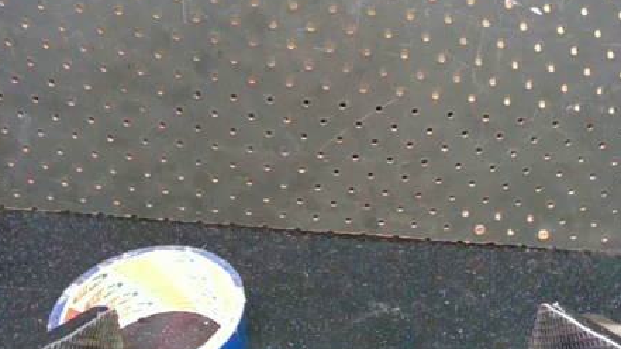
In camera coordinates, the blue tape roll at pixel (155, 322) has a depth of 0.28 meters.
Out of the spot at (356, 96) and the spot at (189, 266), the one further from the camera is the spot at (356, 96).
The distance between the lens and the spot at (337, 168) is 0.35 meters.
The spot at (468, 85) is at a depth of 0.32 meters.
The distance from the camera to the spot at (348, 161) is 0.35 meters.
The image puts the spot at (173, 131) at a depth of 0.34 meters.
